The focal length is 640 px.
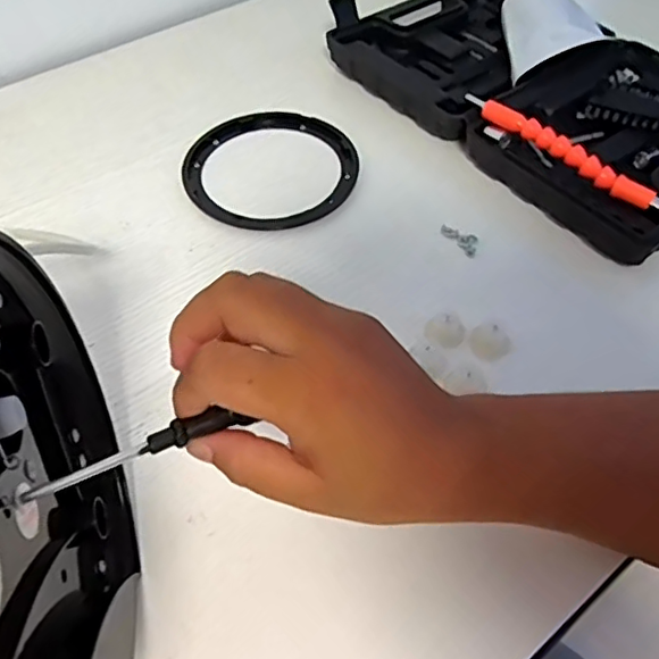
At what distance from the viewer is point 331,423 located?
0.715 ft

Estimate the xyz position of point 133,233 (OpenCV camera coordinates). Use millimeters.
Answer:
(-141, -70, 464)

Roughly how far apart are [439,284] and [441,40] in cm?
27.1

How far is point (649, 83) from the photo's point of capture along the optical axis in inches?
20.94

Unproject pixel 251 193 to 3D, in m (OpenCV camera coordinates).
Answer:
(-0.059, -0.104, 0.484)

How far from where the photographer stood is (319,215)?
1.546 feet

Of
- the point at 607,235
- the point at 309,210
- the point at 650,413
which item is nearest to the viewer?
the point at 650,413

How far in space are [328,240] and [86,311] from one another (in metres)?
0.171

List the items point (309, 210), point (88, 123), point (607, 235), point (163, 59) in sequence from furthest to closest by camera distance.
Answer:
1. point (163, 59)
2. point (88, 123)
3. point (309, 210)
4. point (607, 235)

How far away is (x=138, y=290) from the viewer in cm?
43.0

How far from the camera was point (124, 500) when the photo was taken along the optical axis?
329 mm

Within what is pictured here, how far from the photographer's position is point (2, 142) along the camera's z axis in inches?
20.84

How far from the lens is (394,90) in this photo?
0.527m

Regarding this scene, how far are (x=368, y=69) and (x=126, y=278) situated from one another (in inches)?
10.83

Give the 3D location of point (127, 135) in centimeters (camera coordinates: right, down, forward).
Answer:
(-17.0, -16.4, 53.8)

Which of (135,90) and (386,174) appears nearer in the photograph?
(386,174)

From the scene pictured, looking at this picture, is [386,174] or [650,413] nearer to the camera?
[650,413]

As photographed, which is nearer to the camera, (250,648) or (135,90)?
(250,648)

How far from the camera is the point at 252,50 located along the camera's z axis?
2.077 ft

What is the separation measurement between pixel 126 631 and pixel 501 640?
0.536ft

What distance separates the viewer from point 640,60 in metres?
0.555

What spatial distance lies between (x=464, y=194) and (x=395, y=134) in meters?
0.087

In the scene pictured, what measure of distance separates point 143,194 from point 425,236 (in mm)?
214
